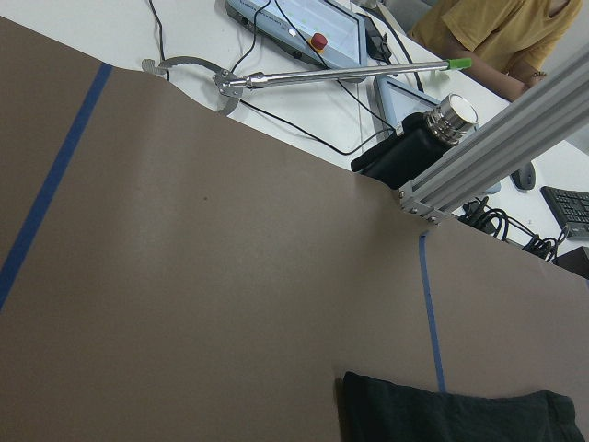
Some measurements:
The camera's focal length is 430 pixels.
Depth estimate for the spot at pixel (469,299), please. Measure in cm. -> The spot at pixel (469,299) sits about 53.1 centimetres away.
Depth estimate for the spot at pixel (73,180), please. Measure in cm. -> The spot at pixel (73,180) sits about 34.2 centimetres away.
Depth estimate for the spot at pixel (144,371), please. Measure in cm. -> The spot at pixel (144,371) sits about 30.1 centimetres away.
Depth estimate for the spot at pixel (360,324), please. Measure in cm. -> The spot at pixel (360,324) sits about 42.3 centimetres away.
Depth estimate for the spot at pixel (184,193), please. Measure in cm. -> The spot at pixel (184,193) sits about 39.0 centimetres away.
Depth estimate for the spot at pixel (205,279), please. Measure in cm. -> The spot at pixel (205,279) sits about 36.0 centimetres away.
